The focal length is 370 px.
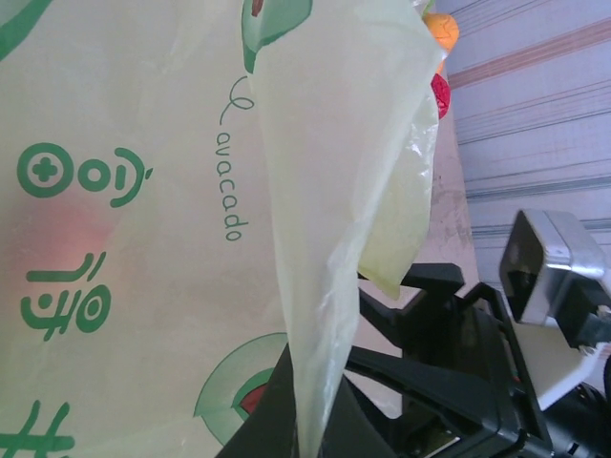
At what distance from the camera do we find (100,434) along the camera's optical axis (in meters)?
0.219

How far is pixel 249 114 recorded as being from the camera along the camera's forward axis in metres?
0.311

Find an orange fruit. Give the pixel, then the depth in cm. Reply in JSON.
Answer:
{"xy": [441, 29], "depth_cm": 44.1}

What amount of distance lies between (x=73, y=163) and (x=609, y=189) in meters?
0.725

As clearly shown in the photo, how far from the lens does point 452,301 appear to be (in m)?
0.212

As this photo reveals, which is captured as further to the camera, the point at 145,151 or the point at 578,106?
the point at 578,106

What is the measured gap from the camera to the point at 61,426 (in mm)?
204

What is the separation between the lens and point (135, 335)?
0.781ft

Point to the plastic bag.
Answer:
(333, 191)

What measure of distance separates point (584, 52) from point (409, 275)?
596mm

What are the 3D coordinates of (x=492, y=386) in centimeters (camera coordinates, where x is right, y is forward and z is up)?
(8.0, 15.4, -6.7)

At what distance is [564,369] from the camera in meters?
0.156

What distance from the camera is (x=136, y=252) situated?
0.790ft

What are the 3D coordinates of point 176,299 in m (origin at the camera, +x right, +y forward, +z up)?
(-0.088, 0.260, -0.051)

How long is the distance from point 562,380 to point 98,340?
242 mm

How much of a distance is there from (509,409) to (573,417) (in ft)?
0.204

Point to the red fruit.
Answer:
(440,93)

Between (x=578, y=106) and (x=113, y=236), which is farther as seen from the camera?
(x=578, y=106)

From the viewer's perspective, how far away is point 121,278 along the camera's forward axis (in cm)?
23.3

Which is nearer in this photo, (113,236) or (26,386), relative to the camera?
(26,386)
